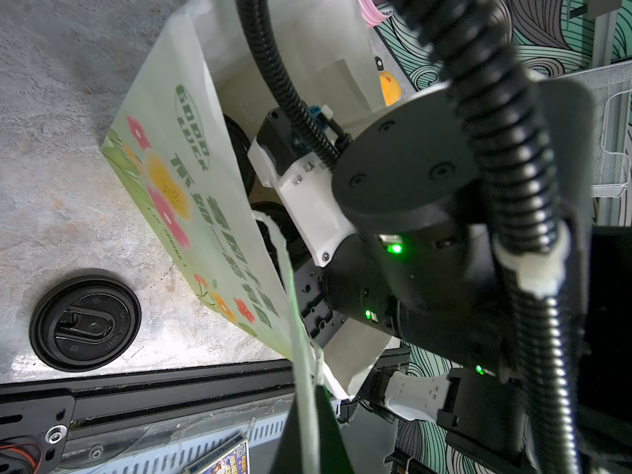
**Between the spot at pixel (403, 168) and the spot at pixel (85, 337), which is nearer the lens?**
spot at pixel (403, 168)

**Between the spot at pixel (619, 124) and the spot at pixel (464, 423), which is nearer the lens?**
spot at pixel (464, 423)

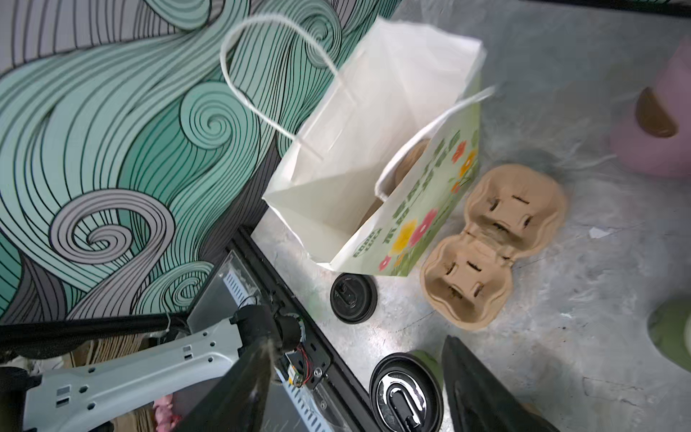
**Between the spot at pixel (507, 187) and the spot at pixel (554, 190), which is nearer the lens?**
spot at pixel (554, 190)

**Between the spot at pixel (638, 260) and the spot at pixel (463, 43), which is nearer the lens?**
spot at pixel (463, 43)

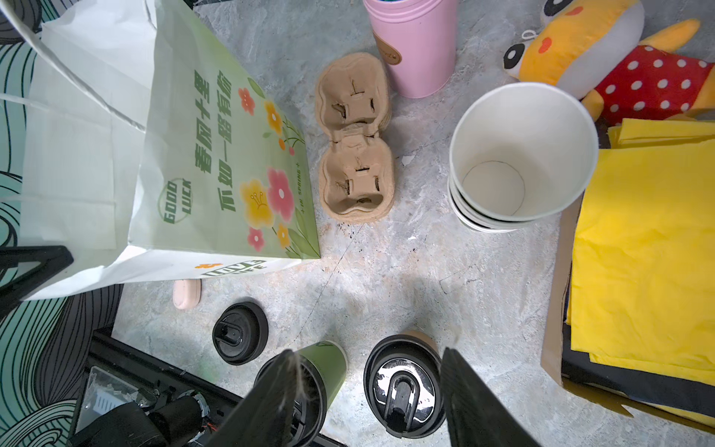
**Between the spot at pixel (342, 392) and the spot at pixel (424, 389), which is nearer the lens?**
spot at pixel (424, 389)

